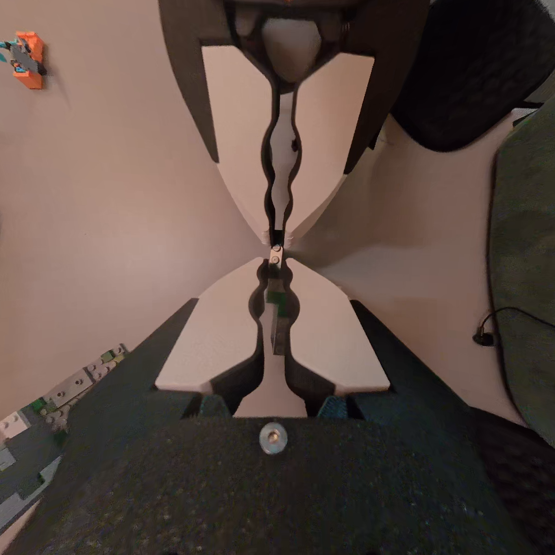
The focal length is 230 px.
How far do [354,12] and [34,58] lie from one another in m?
0.284

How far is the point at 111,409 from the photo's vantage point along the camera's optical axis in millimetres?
57

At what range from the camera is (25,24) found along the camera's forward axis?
0.698 ft

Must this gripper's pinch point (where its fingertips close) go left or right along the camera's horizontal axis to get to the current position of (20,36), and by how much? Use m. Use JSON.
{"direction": "left", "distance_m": 0.223}

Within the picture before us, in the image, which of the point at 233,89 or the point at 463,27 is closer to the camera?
the point at 233,89

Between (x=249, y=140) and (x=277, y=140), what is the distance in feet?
0.451

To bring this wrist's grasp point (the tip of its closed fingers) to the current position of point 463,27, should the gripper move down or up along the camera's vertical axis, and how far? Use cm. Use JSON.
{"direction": "up", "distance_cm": 22.5}

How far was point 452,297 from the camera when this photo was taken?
8.89 inches

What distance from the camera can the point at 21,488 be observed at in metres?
0.156

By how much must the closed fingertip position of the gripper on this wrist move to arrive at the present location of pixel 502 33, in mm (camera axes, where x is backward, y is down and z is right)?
(-76, -221, 213)

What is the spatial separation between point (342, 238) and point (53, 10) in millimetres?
342

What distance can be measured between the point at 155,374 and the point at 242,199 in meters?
0.091

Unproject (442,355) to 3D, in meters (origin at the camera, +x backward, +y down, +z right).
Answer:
(-0.222, 0.074, 0.157)

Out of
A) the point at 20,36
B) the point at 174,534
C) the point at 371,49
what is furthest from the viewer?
the point at 20,36

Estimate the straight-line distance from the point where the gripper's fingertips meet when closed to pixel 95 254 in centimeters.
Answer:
17.2

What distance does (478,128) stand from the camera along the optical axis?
21.9cm

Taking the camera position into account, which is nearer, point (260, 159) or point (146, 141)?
point (260, 159)

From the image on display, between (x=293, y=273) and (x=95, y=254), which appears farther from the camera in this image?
(x=95, y=254)

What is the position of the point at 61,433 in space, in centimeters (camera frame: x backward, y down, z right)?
(-19.1, 12.8, -17.7)

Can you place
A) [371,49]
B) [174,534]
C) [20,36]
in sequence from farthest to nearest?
[20,36], [371,49], [174,534]

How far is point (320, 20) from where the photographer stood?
79mm

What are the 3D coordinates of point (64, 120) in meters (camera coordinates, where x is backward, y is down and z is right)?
(-0.211, -0.142, -0.192)

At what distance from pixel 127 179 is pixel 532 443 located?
42.7 cm

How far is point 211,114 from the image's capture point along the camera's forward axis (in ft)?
0.327

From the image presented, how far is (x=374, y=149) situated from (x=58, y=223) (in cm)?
29.9

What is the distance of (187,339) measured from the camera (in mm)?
76

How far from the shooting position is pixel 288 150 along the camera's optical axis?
0.732 ft
